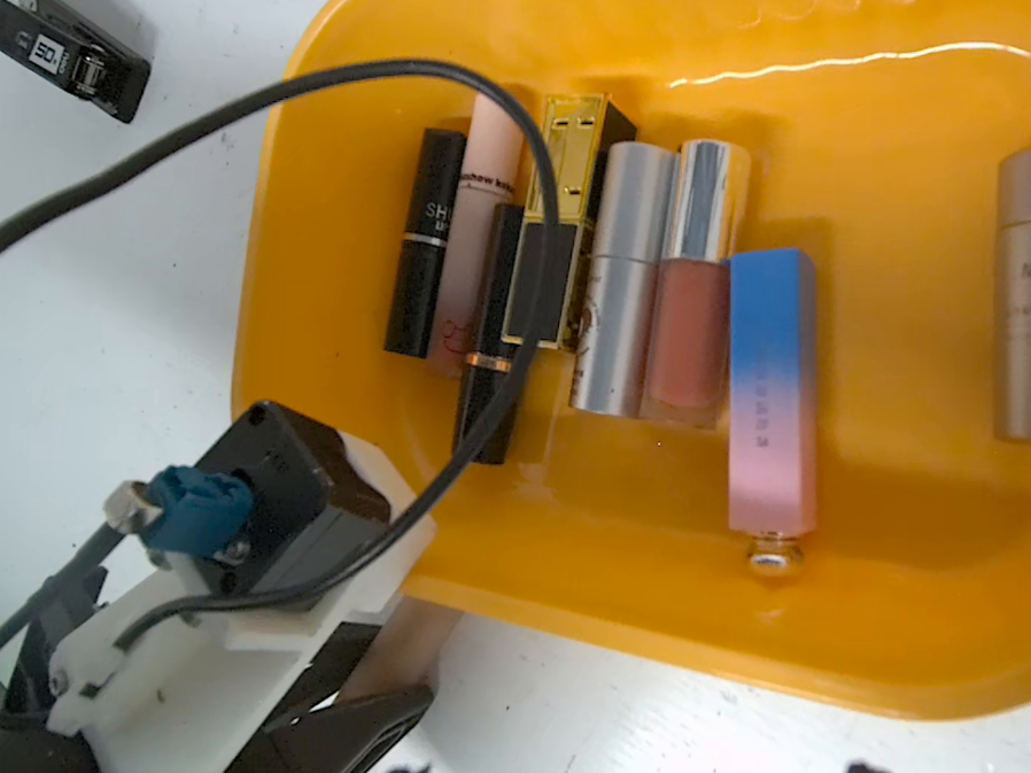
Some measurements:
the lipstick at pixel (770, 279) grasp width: 0.021 m
